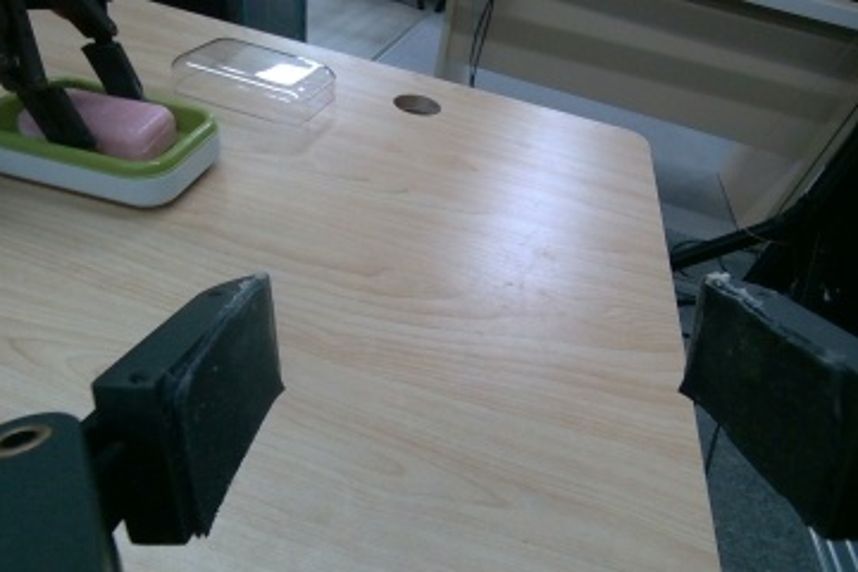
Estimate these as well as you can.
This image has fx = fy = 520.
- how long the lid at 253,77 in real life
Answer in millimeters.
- Maybe 136 millimeters.
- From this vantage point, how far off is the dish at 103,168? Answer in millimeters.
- The dish at 103,168 sits about 311 millimeters away.
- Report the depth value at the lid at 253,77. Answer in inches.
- Depth: 17.7 inches.
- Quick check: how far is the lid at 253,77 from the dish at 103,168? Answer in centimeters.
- Looks like 18.0 centimeters.
